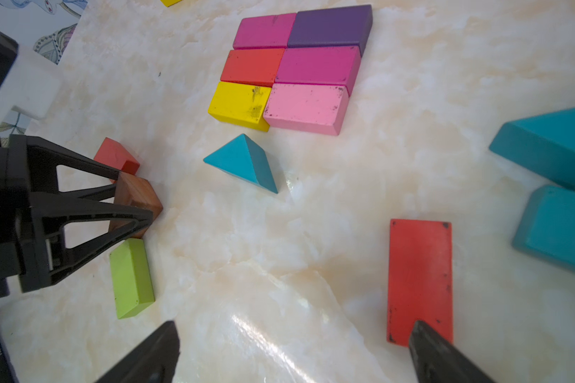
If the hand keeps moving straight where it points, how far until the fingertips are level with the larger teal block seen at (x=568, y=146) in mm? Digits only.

37

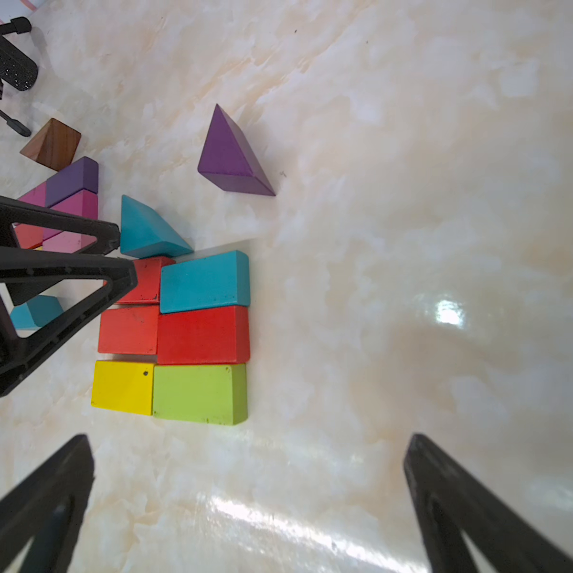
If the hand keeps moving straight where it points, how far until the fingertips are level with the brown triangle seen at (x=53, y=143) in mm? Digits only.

264

